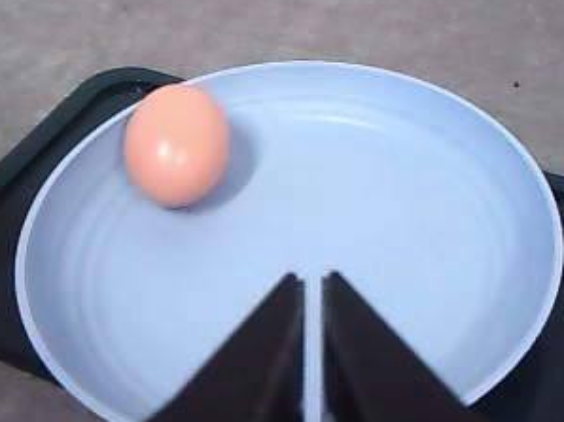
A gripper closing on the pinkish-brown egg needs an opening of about four centimetres.
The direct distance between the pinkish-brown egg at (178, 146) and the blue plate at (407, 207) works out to ten centimetres.
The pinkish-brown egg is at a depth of thirty-four centimetres.
